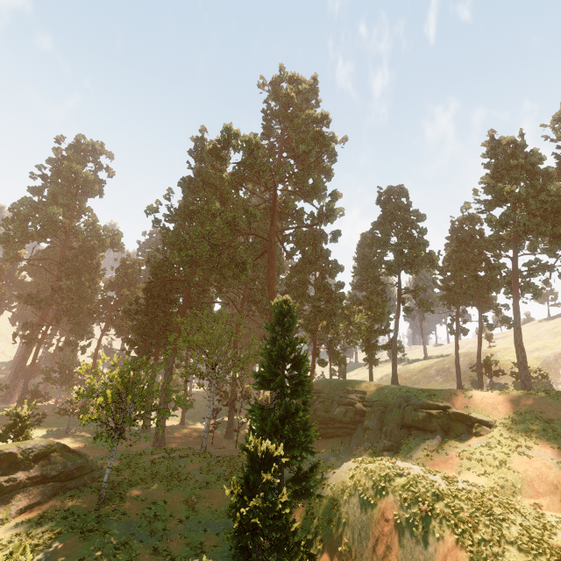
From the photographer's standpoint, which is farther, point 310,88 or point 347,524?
point 310,88

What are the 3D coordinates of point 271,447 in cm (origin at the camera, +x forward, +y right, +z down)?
(1353, -44, 806)

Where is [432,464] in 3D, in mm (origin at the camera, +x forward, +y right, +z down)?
(22969, 12453, 15037)

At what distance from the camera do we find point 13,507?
1931cm

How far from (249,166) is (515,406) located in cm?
3550

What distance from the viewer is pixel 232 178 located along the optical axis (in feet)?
115

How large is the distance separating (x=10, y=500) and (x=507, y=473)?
34.6 meters

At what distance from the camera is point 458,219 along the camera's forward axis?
38.4 meters

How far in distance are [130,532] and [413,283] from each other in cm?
7766

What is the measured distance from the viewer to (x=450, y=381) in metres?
46.9

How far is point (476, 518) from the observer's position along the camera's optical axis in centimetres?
1403

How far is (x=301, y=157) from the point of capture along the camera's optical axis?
132 feet

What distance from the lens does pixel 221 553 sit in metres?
17.5

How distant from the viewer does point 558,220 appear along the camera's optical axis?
87.4 feet

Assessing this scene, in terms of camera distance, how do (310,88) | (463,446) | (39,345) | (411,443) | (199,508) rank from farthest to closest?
1. (39,345)
2. (310,88)
3. (411,443)
4. (463,446)
5. (199,508)

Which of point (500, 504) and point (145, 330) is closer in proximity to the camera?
point (500, 504)

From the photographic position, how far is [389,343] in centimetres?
5228

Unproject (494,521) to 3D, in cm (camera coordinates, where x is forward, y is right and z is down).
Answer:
(1377, 1052, 1186)

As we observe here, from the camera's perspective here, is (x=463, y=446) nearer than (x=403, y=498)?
No

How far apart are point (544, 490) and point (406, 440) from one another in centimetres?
1083

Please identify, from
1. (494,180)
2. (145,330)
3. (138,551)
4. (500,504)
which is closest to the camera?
(500,504)

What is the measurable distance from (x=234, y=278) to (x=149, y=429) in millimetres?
24752

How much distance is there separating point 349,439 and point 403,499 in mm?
18183
